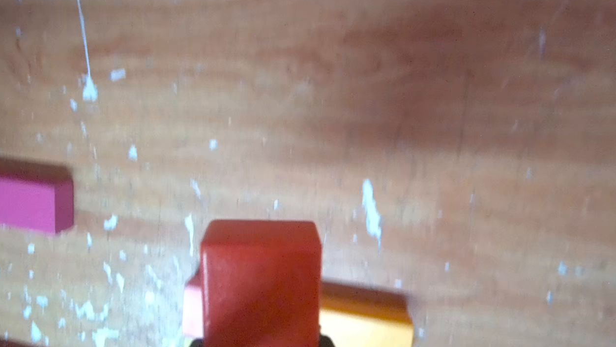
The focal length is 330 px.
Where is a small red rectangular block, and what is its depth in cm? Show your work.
Location: (259, 255)
Edges: (204, 338), (318, 340)
Size in pixels = √((318 - 204)² + (340 - 338)²) = 114 px
Real size ≈ 2.9 cm
Distance from the camera = focal length · real size / size in pixels = 330 · 2.9 / 114 = 8.4 cm
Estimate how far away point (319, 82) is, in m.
0.18
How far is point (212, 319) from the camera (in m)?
0.08
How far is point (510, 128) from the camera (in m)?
0.16
